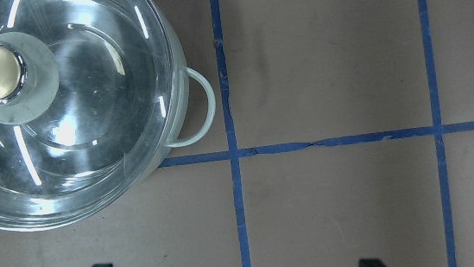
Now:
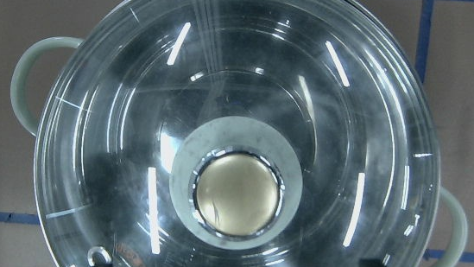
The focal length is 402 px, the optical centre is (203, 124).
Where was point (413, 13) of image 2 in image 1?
out of view
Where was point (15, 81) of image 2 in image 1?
out of view
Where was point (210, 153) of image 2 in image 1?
out of view
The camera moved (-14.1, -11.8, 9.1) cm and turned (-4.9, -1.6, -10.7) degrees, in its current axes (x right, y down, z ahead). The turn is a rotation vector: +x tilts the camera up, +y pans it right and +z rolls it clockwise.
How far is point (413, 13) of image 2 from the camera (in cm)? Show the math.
Match in image 1: out of view, so can't triangulate
Estimated depth ≈ 35.9 cm
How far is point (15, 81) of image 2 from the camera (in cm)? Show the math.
Match in image 1: out of view, so can't triangulate
Estimated depth ≈ 26.1 cm
